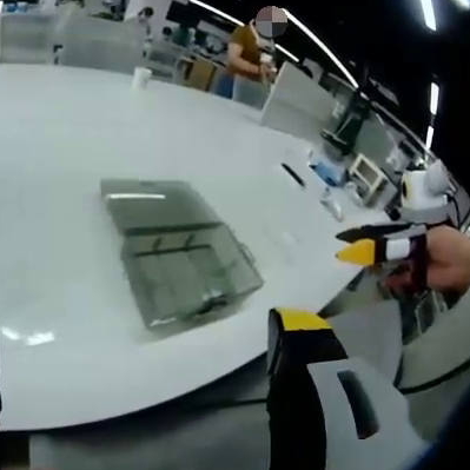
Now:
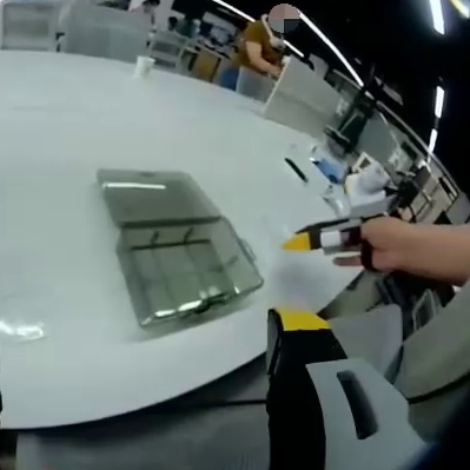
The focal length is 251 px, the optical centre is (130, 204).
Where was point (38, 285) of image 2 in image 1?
[47, 291]
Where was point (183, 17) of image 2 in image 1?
[178, 26]
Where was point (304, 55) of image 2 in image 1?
[299, 60]
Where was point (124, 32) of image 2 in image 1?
[120, 43]
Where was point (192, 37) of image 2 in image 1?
[187, 46]
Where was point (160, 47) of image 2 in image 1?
[156, 57]
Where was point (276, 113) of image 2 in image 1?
[272, 120]
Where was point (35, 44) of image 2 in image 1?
[34, 56]
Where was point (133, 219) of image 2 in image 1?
[136, 227]
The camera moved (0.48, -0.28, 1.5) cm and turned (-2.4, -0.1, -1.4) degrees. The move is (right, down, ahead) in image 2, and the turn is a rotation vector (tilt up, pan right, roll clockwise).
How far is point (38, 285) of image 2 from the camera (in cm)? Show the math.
In image 1: (47, 291)
Lens distortion: too large to triangulate
Depth by eye ~ 24.9 cm
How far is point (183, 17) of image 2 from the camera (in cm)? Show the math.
In image 1: (178, 26)
Lens distortion: too large to triangulate
Depth by eye ~ 322.6 cm
